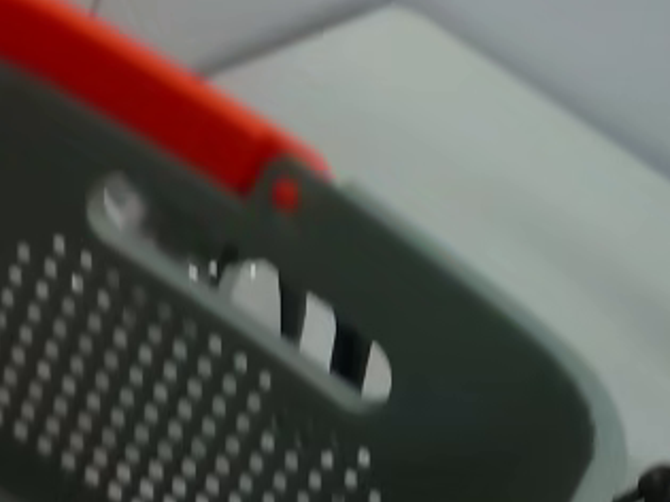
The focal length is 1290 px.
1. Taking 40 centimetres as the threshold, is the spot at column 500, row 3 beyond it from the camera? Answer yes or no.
yes
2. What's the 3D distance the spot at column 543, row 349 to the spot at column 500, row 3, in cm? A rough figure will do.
64 centimetres
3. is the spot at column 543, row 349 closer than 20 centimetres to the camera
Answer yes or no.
no
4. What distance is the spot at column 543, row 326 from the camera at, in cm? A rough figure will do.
36 centimetres
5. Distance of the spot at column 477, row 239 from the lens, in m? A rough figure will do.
0.76 metres
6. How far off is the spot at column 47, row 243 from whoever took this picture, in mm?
431 millimetres
